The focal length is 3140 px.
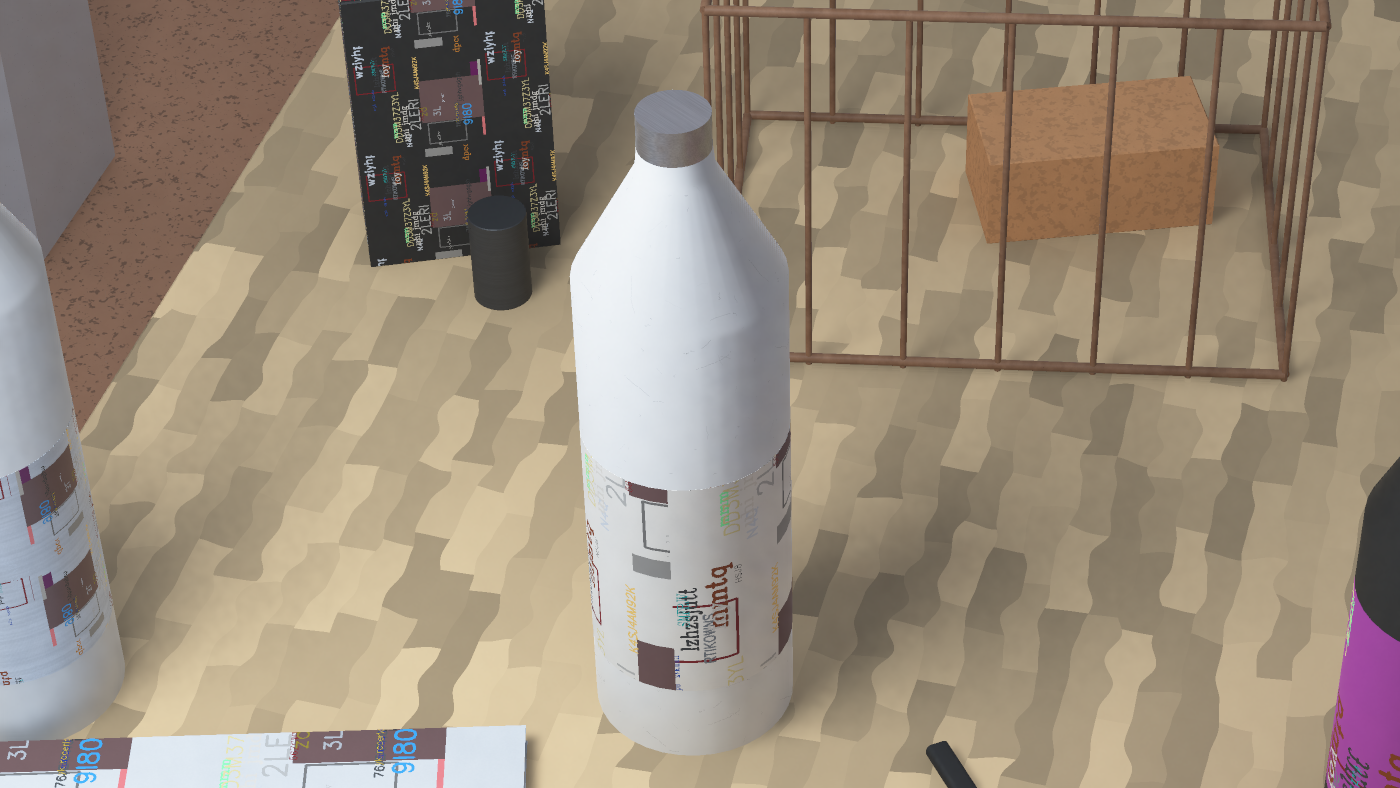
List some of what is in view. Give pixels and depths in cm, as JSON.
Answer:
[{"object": "cylinder", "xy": [499, 252], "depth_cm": 159.8}]

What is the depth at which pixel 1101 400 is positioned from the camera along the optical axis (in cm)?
155.5

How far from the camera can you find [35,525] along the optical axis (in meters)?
1.319

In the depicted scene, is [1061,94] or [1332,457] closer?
[1332,457]

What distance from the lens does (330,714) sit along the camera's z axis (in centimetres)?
140.1

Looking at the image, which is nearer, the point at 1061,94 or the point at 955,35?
the point at 1061,94

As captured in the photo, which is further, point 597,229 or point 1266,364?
point 1266,364

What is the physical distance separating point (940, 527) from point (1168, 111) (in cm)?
30.1

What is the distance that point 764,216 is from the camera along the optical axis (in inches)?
66.11

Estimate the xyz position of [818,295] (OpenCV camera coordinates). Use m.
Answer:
(0.061, -0.051, 1.625)

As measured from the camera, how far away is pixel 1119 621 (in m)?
1.434

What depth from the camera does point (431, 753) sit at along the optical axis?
1.367 m

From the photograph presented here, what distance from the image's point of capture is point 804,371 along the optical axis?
5.177 feet

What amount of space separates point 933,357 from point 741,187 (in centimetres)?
17.7

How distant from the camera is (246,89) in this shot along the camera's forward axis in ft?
9.724

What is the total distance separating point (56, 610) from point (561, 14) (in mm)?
611

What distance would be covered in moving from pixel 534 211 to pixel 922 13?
28.9 centimetres

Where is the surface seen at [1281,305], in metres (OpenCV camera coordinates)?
(0.296, -0.045, 1.598)
